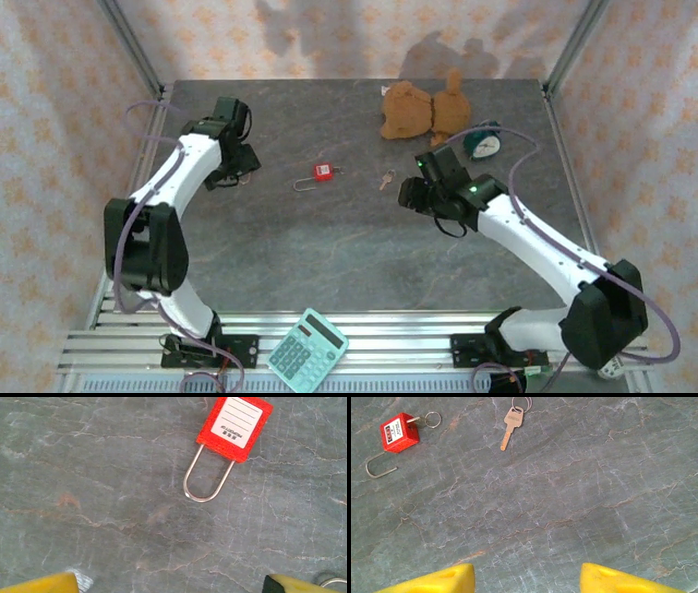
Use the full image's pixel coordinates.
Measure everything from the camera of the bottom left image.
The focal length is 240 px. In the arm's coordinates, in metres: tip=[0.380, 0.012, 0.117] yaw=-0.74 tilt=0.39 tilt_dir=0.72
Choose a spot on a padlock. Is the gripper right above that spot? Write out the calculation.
Padlock: at (236, 421)
Spot straight below the gripper: (164, 533)
Gap right in the picture ≈ 0.052 m
Gap up in the picture ≈ 0.084 m
Picture right, in the arm's axes = (cos(yaw), sin(yaw)) = (cos(-0.74), sin(-0.74)) = (0.738, -0.674)
Picture up, in the arm's axes = (-sin(yaw), cos(yaw)) = (0.674, 0.738)
Move = gap right × picture right + gap up × picture up = 0.052 × (0.738, -0.674) + 0.084 × (0.674, 0.738) = (0.095, 0.027) m
New position = tip + move = (0.380, 0.012) + (0.095, 0.027) = (0.475, 0.039) m
Distance to move = √(0.095² + 0.027²) = 0.099 m
Lined up (within 0.02 m)? 0.099 ≥ 0.02, so no
